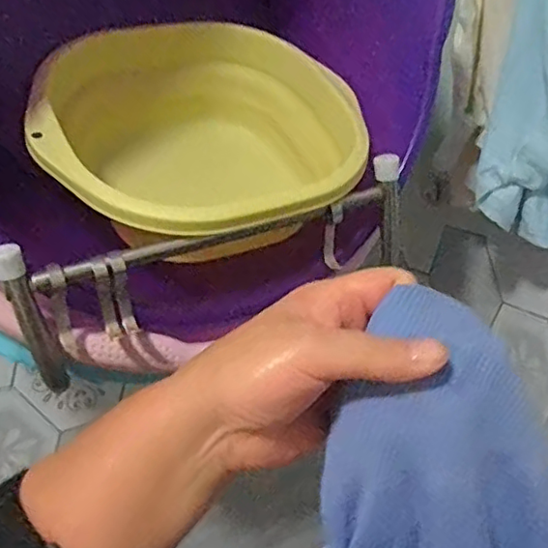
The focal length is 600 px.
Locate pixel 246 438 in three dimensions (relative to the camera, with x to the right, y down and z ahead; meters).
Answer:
(-0.012, 0.074, 0.266)

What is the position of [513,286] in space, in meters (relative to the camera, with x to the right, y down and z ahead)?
(0.274, 0.015, 0.686)

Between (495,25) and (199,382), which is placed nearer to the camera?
(199,382)

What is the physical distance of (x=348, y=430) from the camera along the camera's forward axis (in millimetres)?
278

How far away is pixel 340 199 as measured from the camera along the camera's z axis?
418 mm

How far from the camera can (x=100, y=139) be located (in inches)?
19.85

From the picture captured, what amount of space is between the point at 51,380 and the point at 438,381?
244 mm

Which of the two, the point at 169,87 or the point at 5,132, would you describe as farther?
the point at 169,87

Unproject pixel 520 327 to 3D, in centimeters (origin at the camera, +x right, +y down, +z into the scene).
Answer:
(28.5, 6.2, 68.9)

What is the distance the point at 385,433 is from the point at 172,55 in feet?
1.186

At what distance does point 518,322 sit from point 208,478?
20.76 inches

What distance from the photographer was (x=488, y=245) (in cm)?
70.5

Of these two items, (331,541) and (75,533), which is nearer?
(75,533)

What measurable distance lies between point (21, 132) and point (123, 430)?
0.236 m

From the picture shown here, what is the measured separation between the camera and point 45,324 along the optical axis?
0.358 m

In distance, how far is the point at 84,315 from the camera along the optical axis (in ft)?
1.236

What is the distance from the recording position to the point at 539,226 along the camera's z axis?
0.563 metres

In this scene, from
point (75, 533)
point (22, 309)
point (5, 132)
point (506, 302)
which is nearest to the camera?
point (75, 533)

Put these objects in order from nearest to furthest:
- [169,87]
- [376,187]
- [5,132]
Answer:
[5,132] < [376,187] < [169,87]

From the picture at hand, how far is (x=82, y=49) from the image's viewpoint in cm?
46.4

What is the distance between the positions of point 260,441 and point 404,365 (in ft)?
0.240

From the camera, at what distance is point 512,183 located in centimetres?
53.4

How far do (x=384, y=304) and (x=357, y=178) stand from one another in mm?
164
